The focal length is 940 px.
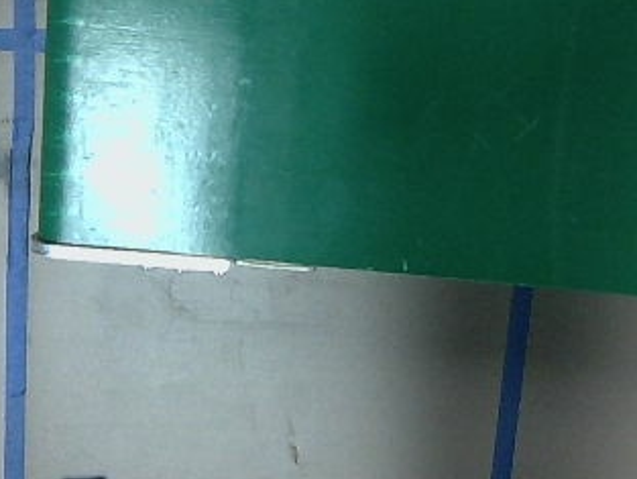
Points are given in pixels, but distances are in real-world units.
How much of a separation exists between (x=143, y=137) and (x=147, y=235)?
0.04m

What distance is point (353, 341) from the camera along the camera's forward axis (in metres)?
0.46

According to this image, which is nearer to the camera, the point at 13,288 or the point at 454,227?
the point at 454,227

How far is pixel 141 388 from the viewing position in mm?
467

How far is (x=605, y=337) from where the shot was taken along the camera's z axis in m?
0.46

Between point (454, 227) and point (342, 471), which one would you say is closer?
point (454, 227)

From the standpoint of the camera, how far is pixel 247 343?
46.0 centimetres

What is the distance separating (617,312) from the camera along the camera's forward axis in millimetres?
452

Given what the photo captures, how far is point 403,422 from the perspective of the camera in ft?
1.54

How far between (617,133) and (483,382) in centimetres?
15.1

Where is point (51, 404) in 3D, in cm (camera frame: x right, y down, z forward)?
(-13.0, 8.0, 47.0)

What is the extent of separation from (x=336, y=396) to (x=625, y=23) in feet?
0.73

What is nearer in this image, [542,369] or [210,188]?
[210,188]

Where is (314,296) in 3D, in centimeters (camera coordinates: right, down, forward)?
(-0.2, 2.7, 45.3)

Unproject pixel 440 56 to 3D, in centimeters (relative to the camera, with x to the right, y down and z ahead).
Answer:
(4.7, -7.1, 36.0)

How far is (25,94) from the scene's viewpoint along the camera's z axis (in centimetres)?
43.0

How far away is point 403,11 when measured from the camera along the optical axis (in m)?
0.36

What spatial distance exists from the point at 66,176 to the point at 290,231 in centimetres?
9.2

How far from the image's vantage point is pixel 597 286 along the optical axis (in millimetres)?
381

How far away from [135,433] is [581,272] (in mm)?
231

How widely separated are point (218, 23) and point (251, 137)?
0.05 m
